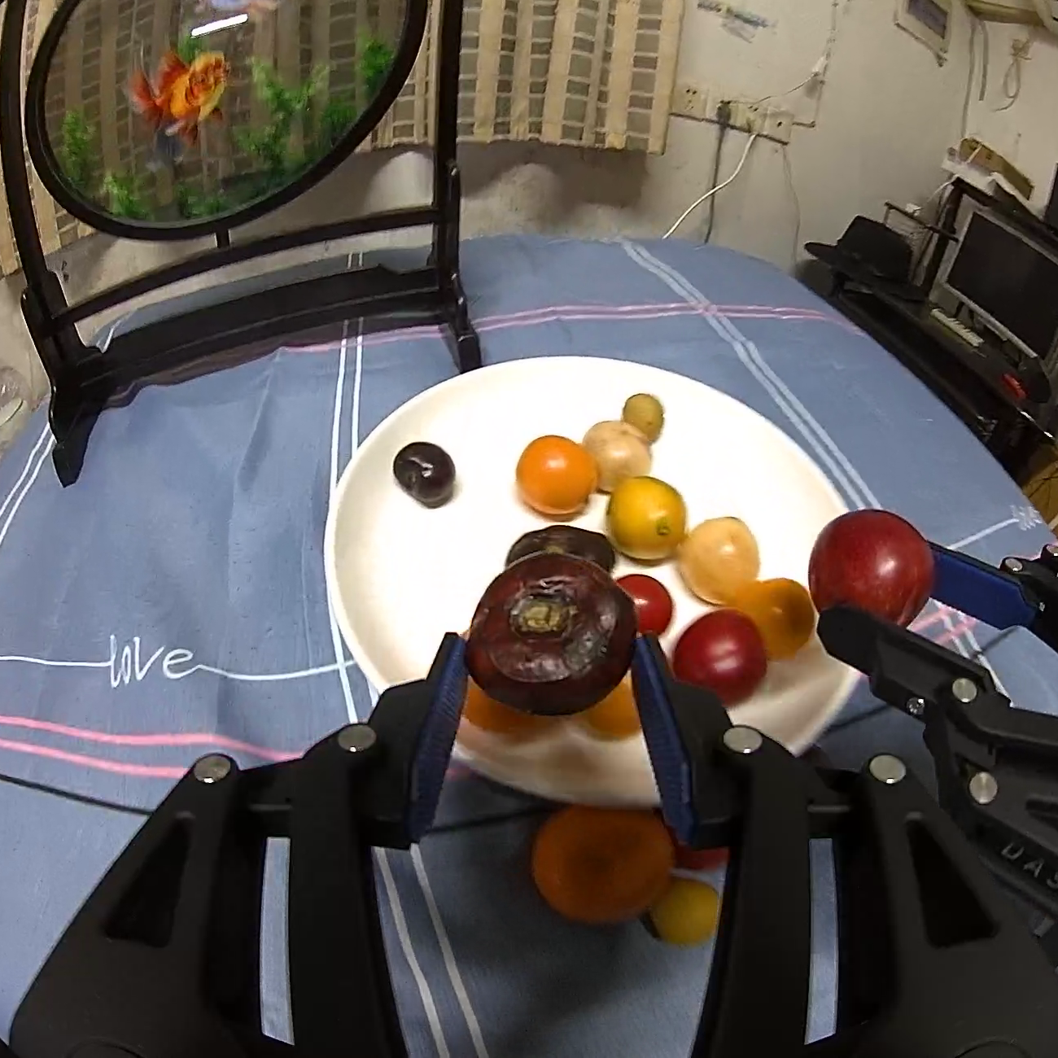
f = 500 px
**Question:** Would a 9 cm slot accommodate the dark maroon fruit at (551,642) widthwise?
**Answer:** Yes

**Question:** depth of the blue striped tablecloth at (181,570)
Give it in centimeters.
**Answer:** Approx. 20.8 cm

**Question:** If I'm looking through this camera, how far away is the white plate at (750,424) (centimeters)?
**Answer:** Approx. 27.9 cm

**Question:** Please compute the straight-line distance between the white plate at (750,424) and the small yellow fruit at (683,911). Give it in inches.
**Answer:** Approx. 10.0 in

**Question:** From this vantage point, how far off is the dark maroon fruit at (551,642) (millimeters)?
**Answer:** Approx. 110 mm

